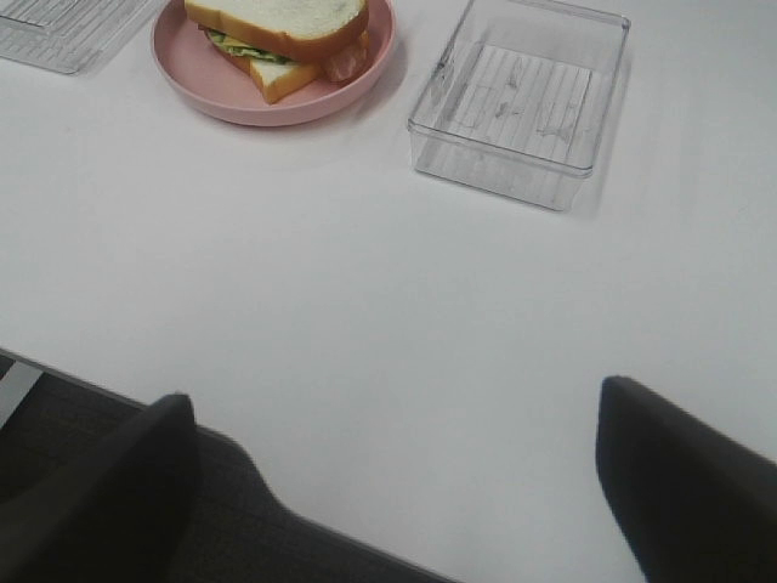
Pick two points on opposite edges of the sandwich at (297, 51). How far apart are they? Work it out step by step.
Real size ≈ 12.1 cm
Opposite edges: (220, 51), (367, 51)
Size in the image = 367 − 220 = 147 px
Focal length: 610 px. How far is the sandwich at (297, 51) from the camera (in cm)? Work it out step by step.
Distance from the camera = focal length × real size ÷ size in the image = 610 × 12.1 ÷ 147 = 50.2 cm
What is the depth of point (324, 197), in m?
0.451
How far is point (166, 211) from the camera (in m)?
0.441
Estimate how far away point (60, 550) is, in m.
0.072
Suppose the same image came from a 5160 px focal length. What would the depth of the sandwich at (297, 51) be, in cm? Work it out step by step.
Distance from the camera = focal length × real size ÷ size in the image = 5160 × 12.1 ÷ 147 = 424.7 cm
